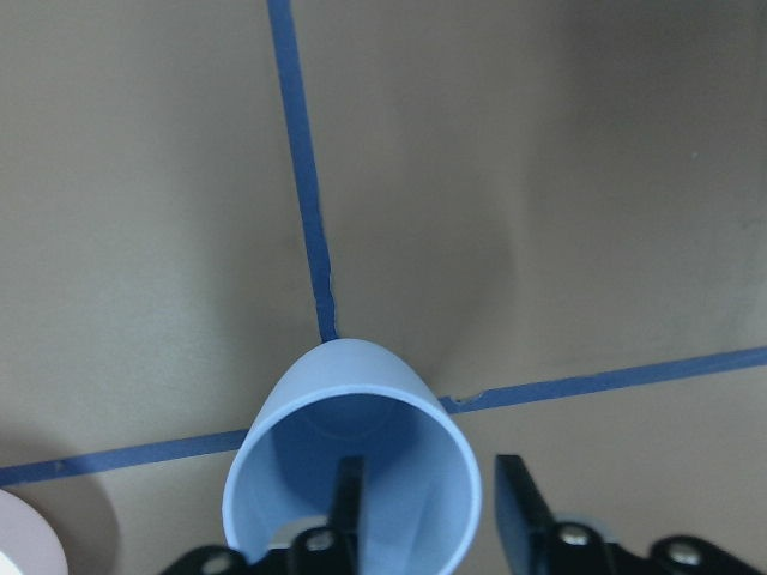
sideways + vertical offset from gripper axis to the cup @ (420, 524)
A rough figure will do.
0 centimetres to the left, then 3 centimetres down.
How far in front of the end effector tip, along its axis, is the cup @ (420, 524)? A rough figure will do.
4 centimetres.
